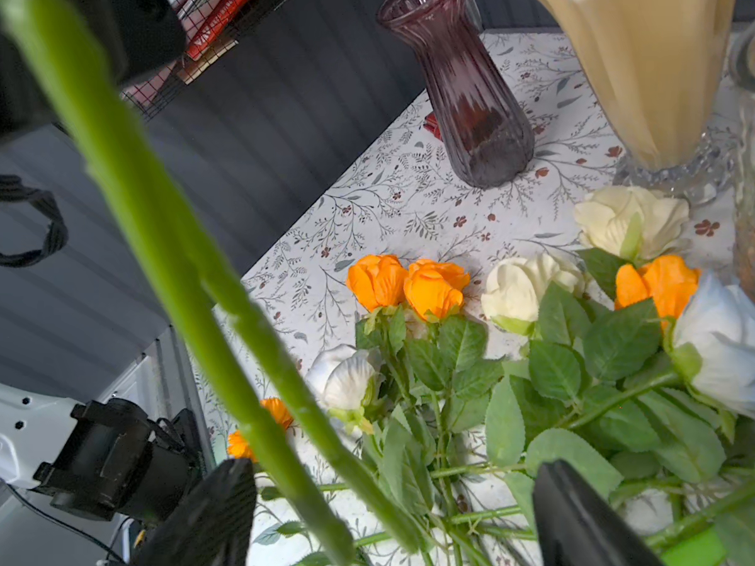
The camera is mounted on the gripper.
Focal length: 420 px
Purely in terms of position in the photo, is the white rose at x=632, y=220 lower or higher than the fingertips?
Higher.
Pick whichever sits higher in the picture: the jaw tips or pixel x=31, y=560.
The jaw tips.
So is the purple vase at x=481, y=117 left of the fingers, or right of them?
Right.
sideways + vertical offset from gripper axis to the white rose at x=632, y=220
Right by 181 mm and down by 48 mm.
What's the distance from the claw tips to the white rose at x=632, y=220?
About 306 mm.
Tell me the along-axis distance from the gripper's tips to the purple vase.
About 386 mm.
